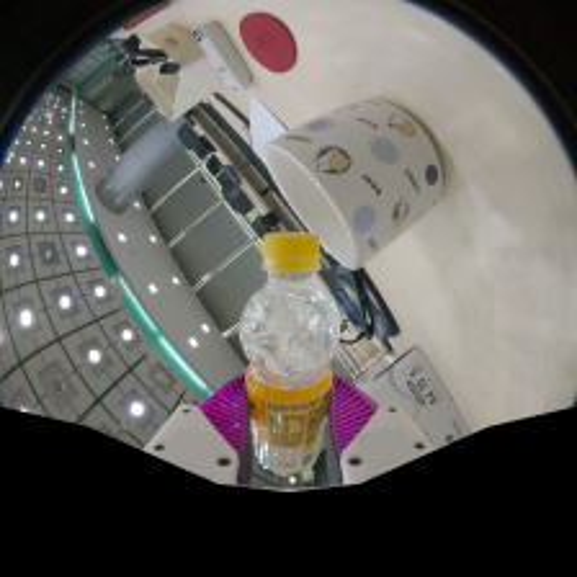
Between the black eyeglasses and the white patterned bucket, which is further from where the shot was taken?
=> the black eyeglasses
